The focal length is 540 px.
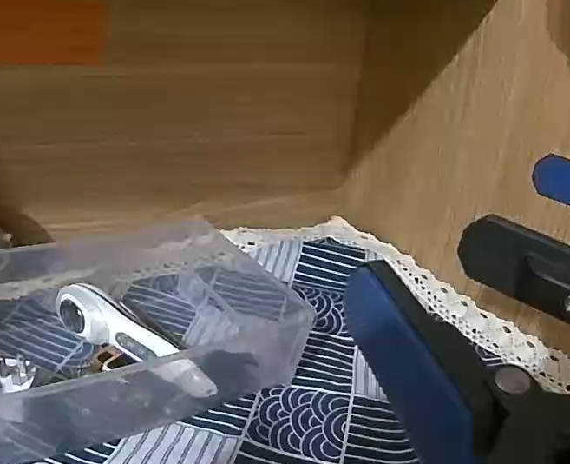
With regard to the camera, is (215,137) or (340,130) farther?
(340,130)

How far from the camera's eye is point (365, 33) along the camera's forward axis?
1.981ft

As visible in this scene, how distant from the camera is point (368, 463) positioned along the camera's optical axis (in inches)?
14.13

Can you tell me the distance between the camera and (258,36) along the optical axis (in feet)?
1.743

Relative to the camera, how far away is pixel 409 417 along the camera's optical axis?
9.4 centimetres

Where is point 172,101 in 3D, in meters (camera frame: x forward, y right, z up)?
(0.514, -0.112, 0.131)

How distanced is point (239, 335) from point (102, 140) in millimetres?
259

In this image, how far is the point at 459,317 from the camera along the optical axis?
52.5cm

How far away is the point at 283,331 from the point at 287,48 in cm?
32.0

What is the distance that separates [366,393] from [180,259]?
220mm

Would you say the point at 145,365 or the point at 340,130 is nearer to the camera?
the point at 145,365

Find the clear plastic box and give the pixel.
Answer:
(238, 374)

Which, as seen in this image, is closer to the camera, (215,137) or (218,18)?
(218,18)

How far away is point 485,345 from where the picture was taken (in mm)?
489

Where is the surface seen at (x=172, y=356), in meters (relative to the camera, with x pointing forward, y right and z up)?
(0.319, -0.065, -0.078)

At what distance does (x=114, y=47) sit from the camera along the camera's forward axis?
45.4 centimetres

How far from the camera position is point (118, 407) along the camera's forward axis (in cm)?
31.3

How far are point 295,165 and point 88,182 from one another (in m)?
0.249
